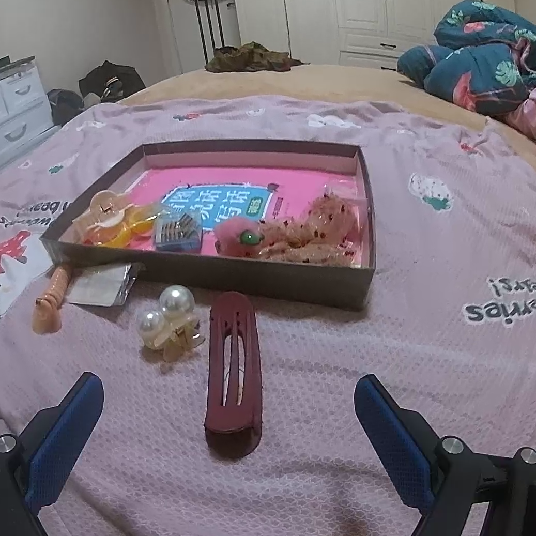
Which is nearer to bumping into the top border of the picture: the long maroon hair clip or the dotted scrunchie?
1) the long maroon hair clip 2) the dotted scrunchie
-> 2)
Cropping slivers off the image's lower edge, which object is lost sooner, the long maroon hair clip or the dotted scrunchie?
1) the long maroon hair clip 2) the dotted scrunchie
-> 1)
